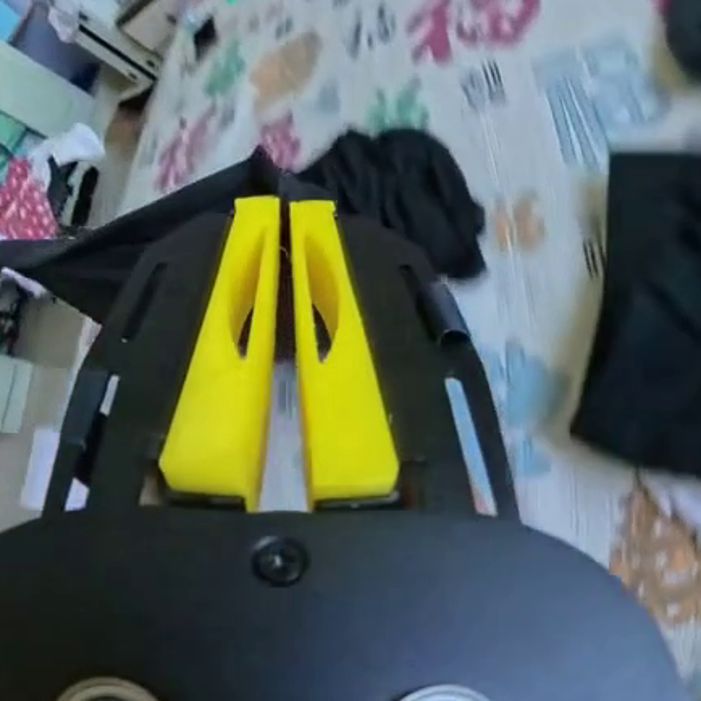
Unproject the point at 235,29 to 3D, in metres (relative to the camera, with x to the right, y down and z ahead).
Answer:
(-0.322, -0.902, 1.044)

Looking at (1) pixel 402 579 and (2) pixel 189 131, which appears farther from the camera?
(2) pixel 189 131

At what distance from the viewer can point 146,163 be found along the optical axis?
1144mm

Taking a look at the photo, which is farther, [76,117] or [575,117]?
[76,117]

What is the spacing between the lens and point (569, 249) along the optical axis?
19.33 inches

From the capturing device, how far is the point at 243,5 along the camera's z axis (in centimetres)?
105.8

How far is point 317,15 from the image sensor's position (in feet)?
2.763

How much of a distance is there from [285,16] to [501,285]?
89.8cm

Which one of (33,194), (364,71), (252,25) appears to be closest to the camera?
(364,71)

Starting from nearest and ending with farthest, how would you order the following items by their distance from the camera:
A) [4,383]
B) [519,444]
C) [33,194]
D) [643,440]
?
[643,440] → [519,444] → [33,194] → [4,383]

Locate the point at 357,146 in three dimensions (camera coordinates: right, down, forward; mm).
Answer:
(16, -307, 645)

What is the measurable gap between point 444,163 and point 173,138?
868 mm

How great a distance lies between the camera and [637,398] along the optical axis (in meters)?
0.381

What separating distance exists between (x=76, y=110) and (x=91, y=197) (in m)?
0.743

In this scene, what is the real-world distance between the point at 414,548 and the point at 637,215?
0.493 metres

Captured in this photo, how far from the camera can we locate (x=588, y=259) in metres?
0.477

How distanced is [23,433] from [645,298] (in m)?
3.275

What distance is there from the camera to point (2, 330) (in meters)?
2.744

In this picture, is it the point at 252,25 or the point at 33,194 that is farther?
the point at 33,194

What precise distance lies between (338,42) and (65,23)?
211.8 centimetres

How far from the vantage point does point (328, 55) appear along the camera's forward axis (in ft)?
2.573

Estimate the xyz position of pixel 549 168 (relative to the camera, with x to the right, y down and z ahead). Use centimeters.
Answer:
(25.6, -21.0, 51.2)

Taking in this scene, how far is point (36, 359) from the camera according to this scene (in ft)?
8.799
